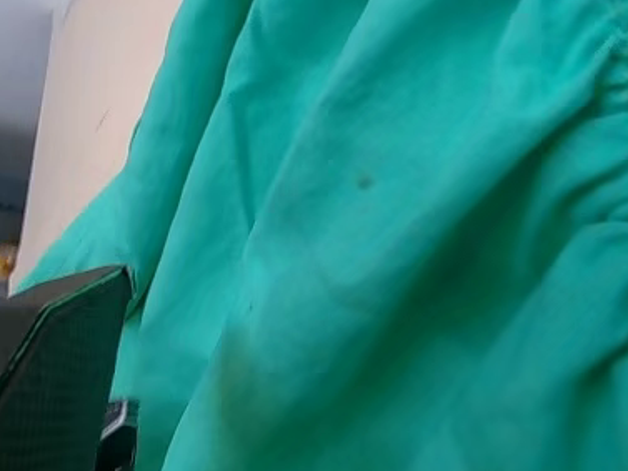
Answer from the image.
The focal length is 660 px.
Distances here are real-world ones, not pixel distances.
Prompt: The spot at (x=280, y=70) from the spot at (x=625, y=4), distance? A rough figure will do. Use a full sentence.
Response: The spot at (x=625, y=4) lies at a distance from the spot at (x=280, y=70) of about 3 inches.

Prompt: How much distance separates the camera from the spot at (x=280, y=70)? A rough figure will do. Use a full sentence.
Response: The camera depth at the spot at (x=280, y=70) is 6 inches.

Prompt: What's the length of the vector from the spot at (x=105, y=305) to the spot at (x=295, y=363)? A rough figure will do. Use a full sentence.
Response: Going straight from the spot at (x=105, y=305) to the spot at (x=295, y=363) covers 1 inch.

Prompt: Estimate the camera's range to the spot at (x=295, y=363). A rough figure will do. Use a full sentence.
Response: From where the picture was taken, the spot at (x=295, y=363) is about 4 inches away.

Prompt: The spot at (x=105, y=305) — depth? A rough figure will do. Use a full sentence.
Response: In this image, the depth of the spot at (x=105, y=305) is roughly 4 inches.

Prompt: Would the spot at (x=560, y=426) be more than 1 inch from the camera in this shot?
Response: Yes.

Prompt: what is distance between the spot at (x=155, y=168) and the spot at (x=560, y=426)
A rough figure will do. Use a full sentence.
Response: Taking depth into account, the spot at (x=155, y=168) and the spot at (x=560, y=426) are 6 inches apart.

Prompt: Please determine whether the spot at (x=155, y=168) is closer to the camera than the spot at (x=317, y=378).
Response: No.

